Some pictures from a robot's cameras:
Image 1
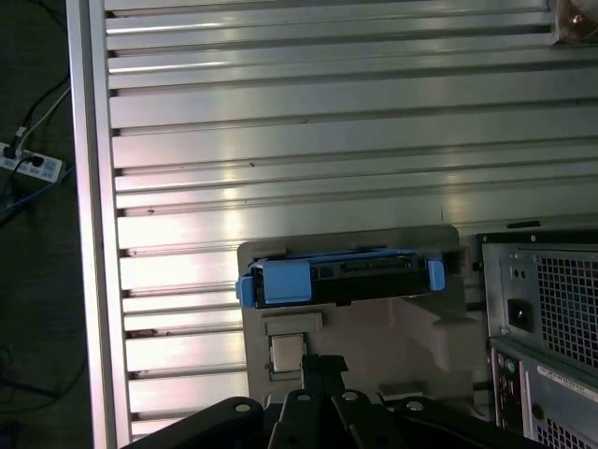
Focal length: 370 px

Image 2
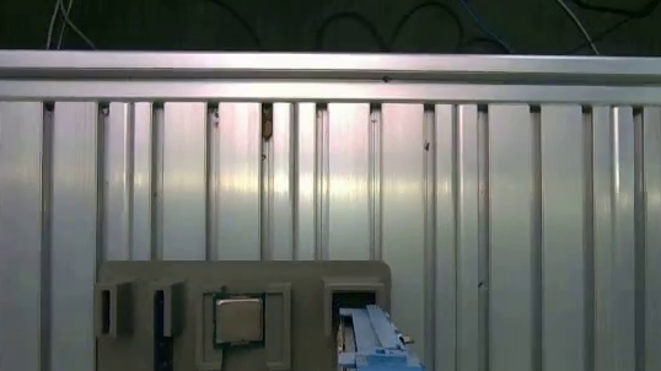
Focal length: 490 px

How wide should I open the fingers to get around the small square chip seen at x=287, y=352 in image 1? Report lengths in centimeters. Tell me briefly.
Looks like 3 centimeters.

